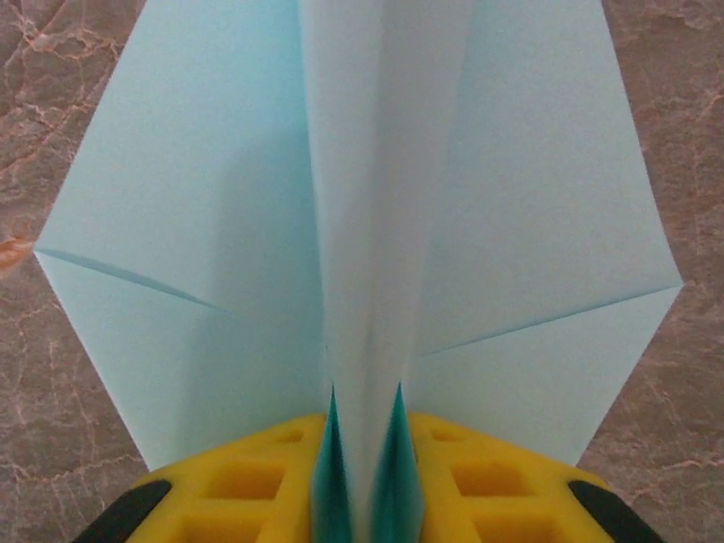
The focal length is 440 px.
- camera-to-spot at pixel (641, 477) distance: 0.09 metres
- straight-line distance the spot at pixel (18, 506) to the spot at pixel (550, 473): 0.11 metres
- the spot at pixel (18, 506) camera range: 0.10 metres
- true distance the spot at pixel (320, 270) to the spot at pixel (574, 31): 0.07 metres
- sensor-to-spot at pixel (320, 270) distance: 0.10 metres
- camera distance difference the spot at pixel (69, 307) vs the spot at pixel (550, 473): 0.03 metres
